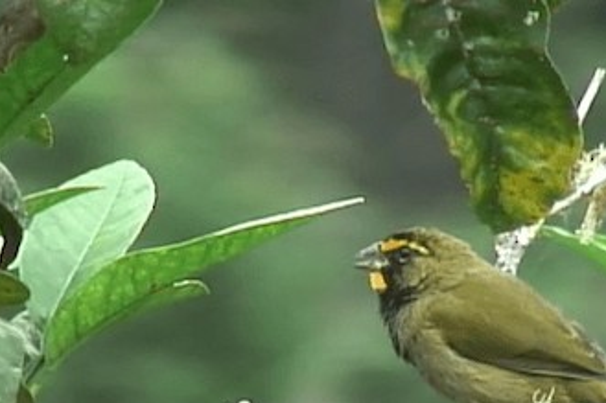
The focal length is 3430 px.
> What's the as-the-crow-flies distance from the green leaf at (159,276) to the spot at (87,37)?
5.1 in
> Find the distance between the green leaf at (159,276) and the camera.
36.8 in
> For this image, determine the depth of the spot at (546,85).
34.3 in
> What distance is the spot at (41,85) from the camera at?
34.1 in
